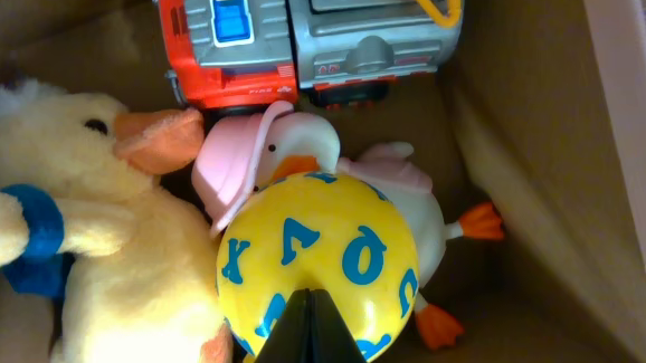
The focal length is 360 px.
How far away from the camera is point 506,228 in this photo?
0.156 meters

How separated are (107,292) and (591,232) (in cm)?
14.6

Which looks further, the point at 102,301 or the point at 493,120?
the point at 493,120

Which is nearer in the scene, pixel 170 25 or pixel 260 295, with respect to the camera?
pixel 260 295

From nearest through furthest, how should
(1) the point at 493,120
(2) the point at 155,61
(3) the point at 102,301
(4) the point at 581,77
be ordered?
1. (4) the point at 581,77
2. (3) the point at 102,301
3. (1) the point at 493,120
4. (2) the point at 155,61

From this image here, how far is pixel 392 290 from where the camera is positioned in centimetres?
9.8

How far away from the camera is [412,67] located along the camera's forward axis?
4.78 inches

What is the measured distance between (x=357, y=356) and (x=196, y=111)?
0.343ft

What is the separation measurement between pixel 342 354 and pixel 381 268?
0.127ft

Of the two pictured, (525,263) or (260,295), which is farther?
(525,263)

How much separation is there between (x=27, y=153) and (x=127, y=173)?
0.031m

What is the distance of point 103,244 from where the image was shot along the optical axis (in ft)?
0.373

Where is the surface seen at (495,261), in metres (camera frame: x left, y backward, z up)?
(-0.083, -0.177, -0.039)

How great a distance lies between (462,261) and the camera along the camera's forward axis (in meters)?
0.180

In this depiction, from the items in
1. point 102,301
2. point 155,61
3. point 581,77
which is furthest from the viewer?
point 155,61

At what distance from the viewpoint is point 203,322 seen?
11.6 centimetres

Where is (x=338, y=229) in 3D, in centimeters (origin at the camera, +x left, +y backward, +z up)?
(-0.4, -9.7, -1.3)

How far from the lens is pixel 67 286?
0.117 m

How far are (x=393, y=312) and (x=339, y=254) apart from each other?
22 mm

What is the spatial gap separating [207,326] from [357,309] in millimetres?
54

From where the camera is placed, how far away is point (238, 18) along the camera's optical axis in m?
0.096

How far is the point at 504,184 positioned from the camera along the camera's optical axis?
0.145 m

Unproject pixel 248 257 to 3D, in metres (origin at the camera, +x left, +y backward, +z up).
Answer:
(0.021, -0.100, -0.021)
